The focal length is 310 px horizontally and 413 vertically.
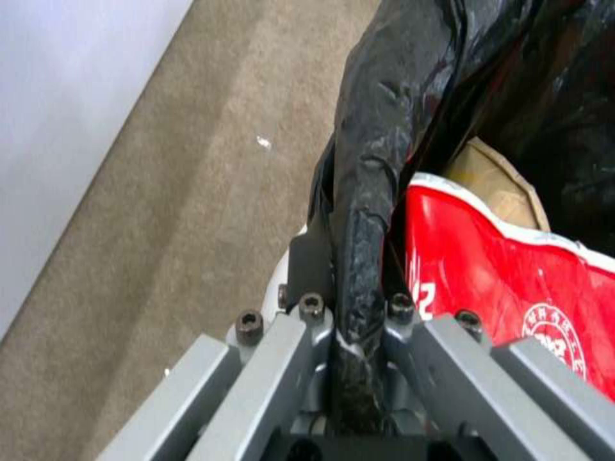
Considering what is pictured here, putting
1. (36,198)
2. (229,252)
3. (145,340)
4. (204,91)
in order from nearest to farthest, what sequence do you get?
1. (36,198)
2. (145,340)
3. (229,252)
4. (204,91)

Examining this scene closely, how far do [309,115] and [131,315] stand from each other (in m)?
0.45

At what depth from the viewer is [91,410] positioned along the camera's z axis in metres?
0.41

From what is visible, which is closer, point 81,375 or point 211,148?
point 81,375

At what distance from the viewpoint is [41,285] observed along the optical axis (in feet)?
1.43

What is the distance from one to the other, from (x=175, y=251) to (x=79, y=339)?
0.15m

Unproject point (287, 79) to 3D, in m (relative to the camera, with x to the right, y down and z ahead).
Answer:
(-0.044, -0.253, 0.695)

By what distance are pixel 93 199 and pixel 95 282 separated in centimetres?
10.4

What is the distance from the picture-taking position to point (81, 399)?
0.41 metres

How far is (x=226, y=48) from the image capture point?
0.67 meters

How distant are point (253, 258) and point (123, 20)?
0.33m

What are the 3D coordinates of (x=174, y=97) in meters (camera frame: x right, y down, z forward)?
(-0.253, -0.192, 0.596)

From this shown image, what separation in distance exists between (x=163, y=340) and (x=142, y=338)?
2.9cm

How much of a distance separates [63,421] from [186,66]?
19.36 inches

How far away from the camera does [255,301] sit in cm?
51.2

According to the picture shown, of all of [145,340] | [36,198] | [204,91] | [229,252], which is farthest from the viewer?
[204,91]

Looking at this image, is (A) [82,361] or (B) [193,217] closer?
(A) [82,361]

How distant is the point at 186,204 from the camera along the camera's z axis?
532 mm

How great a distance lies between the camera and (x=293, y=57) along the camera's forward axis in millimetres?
722

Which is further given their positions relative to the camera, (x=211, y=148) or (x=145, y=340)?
(x=211, y=148)

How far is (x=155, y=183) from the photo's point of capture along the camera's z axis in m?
0.53

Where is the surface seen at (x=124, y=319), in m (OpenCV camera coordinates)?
(-0.263, 0.095, 0.451)

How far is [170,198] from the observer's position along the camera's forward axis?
526 millimetres
